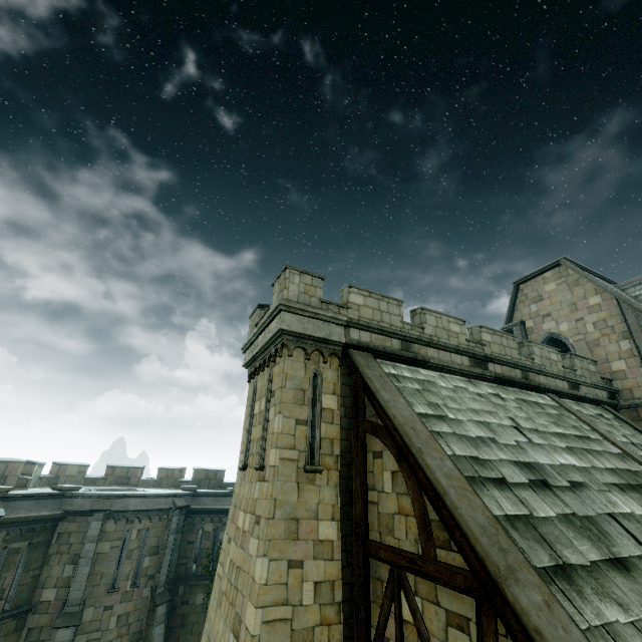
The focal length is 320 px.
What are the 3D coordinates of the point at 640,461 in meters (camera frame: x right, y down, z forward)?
(10.17, 4.49, 10.22)

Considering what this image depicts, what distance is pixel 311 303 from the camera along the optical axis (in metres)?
9.40

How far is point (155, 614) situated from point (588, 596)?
2022 centimetres

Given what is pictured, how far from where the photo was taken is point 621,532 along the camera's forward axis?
6594 millimetres

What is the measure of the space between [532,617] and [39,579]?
20745 mm

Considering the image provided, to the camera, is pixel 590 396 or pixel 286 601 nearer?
pixel 286 601

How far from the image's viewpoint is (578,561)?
17.7ft

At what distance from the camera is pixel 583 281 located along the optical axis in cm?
1802

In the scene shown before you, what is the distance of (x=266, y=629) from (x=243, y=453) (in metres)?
4.53

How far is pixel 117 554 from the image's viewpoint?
16156mm

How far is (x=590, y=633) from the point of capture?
427 cm

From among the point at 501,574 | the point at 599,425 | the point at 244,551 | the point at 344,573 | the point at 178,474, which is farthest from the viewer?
the point at 178,474

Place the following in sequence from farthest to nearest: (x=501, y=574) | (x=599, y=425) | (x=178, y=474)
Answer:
(x=178, y=474), (x=599, y=425), (x=501, y=574)

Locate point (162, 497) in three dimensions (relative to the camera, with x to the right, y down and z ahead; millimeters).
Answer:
(-8954, 9915, 18078)

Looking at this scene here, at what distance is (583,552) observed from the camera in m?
5.62

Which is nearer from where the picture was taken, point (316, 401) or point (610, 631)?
point (610, 631)

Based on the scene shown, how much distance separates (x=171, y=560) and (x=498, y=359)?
20.7 meters

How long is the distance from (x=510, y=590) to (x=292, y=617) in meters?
4.41

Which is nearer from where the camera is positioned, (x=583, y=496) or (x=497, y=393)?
(x=583, y=496)

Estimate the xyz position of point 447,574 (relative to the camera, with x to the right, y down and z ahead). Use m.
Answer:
(2.07, 4.13, 5.23)

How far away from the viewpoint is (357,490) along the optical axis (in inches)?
303

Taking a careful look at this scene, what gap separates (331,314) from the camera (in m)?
9.38

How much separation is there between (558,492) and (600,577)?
77.4 inches
